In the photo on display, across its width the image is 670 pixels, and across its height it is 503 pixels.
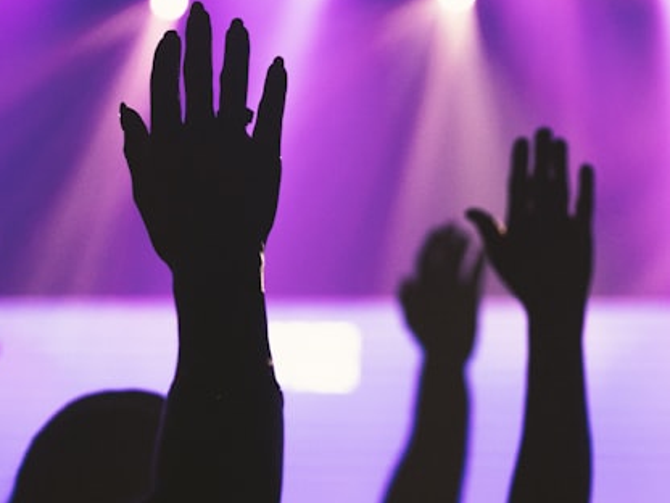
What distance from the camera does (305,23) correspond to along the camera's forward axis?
16.2ft

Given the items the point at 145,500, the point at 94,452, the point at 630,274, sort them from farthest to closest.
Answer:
the point at 630,274
the point at 94,452
the point at 145,500

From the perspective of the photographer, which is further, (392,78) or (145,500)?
(392,78)

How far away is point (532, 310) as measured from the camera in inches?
52.4

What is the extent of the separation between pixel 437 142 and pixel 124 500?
12.3ft

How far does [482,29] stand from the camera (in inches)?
191

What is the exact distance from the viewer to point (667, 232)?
4.72 m

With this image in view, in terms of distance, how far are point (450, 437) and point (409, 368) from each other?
304 centimetres

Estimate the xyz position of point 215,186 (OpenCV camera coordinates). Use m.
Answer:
(-0.07, -0.04, 0.82)

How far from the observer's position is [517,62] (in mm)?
4838

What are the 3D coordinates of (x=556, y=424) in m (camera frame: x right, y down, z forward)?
(0.21, 0.16, 1.27)

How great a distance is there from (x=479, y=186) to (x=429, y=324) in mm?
3090

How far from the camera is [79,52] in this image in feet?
16.4

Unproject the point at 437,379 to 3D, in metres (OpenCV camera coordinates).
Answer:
(0.13, 0.17, 1.79)

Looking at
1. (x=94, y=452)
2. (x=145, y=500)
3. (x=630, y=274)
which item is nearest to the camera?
(x=145, y=500)

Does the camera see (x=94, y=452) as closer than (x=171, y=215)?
No

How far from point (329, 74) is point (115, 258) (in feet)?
3.31

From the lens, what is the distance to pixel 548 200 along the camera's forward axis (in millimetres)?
1373

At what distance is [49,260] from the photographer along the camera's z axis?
493 centimetres

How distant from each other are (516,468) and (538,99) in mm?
3669

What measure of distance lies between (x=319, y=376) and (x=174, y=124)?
396 centimetres

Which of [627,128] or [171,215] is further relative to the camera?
[627,128]

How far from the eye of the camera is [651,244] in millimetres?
4710
